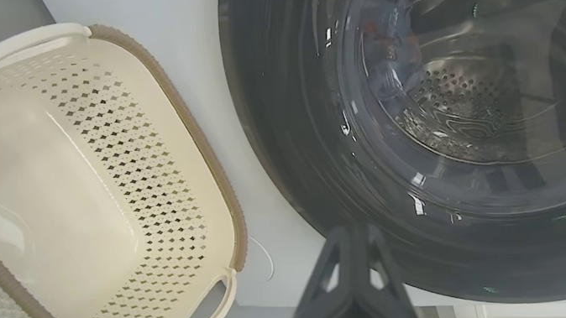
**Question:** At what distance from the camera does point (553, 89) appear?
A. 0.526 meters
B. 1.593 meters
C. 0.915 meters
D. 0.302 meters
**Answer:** D

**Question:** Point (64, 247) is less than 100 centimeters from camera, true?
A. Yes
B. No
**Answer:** A

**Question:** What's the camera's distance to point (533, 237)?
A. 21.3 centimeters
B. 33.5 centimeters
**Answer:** B

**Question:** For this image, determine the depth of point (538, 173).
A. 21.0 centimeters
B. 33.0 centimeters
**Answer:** B

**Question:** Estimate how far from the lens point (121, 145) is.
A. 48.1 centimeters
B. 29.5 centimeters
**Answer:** A

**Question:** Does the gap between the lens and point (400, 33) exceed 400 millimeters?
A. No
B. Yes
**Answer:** A

